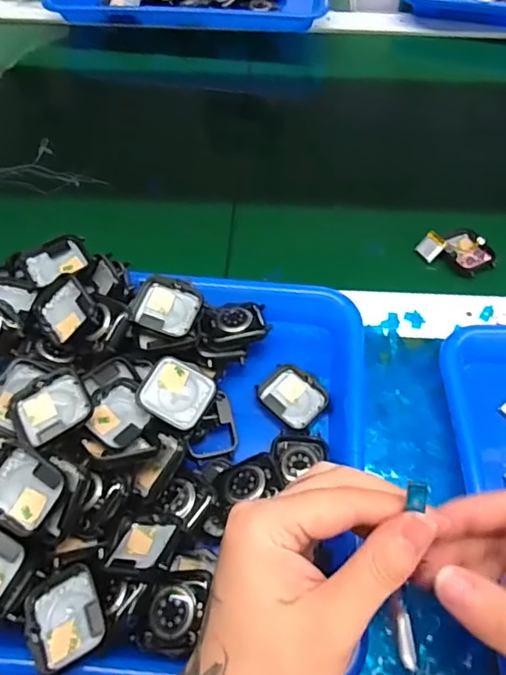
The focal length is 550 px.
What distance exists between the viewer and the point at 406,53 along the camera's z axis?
0.680 meters

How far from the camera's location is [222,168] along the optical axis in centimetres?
109.4

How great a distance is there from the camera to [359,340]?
0.377m

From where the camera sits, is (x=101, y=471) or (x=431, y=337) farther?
(x=431, y=337)

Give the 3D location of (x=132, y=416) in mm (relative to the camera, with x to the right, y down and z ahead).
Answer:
(-74, 48, 341)

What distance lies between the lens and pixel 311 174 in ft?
3.219

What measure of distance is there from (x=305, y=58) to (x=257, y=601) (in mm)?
655

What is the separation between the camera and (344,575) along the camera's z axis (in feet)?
0.717

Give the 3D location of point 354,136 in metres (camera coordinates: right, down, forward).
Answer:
(0.179, -0.355, 0.938)

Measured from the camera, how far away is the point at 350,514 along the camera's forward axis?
227 mm

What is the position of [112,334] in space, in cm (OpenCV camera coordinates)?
(-8.8, -0.2, 34.7)

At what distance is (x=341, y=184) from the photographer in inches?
38.81

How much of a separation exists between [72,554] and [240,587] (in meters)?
0.123

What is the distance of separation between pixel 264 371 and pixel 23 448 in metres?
0.158

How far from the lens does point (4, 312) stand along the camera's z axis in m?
0.353

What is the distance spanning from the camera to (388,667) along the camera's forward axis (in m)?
0.303

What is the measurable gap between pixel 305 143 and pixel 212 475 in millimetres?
766

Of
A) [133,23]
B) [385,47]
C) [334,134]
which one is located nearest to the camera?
[133,23]

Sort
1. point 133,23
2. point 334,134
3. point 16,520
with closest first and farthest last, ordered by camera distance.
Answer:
point 16,520 → point 133,23 → point 334,134

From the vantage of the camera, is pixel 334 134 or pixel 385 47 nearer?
pixel 385 47

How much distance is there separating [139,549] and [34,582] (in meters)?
0.054

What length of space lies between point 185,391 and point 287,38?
52.6cm

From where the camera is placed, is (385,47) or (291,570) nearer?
(291,570)
